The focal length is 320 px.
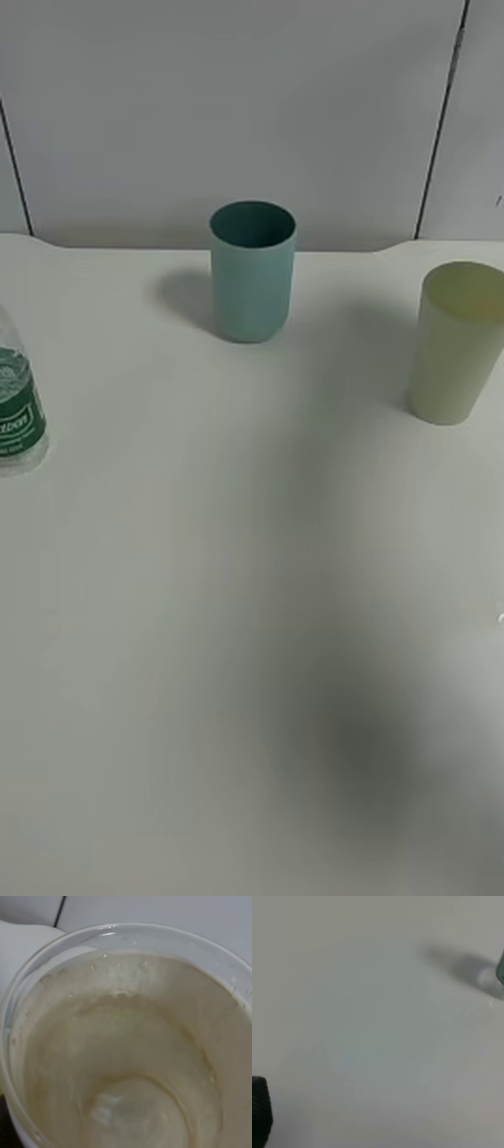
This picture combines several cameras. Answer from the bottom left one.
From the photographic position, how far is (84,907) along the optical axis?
16.89 inches

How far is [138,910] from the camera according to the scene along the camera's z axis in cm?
41.4

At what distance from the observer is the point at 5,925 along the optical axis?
395mm

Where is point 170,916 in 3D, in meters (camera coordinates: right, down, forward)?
(0.056, -0.135, 0.413)

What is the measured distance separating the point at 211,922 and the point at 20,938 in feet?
0.78

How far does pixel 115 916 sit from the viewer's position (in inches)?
16.85

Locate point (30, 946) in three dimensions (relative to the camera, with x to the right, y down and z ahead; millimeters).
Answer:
(-118, -93, 395)

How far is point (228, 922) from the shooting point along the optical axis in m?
0.40

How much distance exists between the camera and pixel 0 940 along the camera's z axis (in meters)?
0.38

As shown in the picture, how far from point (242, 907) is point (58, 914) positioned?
0.784 ft

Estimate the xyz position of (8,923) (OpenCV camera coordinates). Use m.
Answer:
(-0.146, -0.122, 0.400)

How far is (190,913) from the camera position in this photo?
1.320 feet

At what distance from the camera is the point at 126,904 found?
0.41 meters

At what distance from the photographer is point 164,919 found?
1.370ft
